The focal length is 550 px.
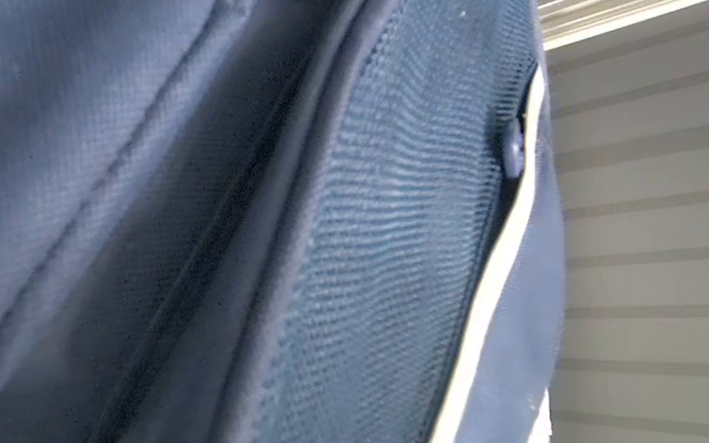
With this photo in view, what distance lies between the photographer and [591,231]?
0.754 meters

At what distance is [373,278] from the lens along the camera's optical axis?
0.121 m

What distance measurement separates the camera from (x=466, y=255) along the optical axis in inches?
7.44

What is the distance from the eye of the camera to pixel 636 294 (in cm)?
72.0

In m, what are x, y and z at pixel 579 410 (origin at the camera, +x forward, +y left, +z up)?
(0.720, -0.248, -0.209)

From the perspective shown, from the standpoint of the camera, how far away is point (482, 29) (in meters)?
0.184

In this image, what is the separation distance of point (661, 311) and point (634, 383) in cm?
7.9

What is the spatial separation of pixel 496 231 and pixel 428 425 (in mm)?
69

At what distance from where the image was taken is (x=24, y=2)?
0.079 metres

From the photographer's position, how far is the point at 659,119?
745mm

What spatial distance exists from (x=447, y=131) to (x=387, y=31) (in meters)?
0.051

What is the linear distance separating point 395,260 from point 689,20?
735mm

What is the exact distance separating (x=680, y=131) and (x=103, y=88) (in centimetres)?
75.5

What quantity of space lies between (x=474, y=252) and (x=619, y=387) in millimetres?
591

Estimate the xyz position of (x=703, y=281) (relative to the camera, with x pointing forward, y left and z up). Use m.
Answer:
(0.694, -0.346, -0.063)

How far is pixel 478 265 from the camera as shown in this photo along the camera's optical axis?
0.198 meters

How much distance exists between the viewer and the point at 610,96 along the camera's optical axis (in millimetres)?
775

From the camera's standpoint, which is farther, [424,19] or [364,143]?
[424,19]

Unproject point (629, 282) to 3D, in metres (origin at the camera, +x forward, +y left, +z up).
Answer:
(0.726, -0.292, -0.069)
